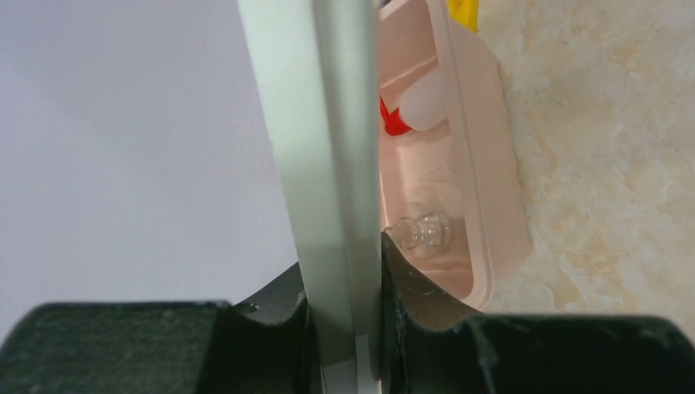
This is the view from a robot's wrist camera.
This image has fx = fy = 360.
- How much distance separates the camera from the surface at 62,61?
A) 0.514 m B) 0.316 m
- A)
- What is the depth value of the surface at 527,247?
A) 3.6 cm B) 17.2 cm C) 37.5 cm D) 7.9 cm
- C)
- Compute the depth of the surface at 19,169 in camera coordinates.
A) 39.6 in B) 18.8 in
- B)
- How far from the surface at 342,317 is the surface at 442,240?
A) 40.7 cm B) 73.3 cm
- A)
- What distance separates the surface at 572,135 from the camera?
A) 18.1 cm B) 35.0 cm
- B)
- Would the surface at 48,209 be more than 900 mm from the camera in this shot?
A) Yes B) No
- B)
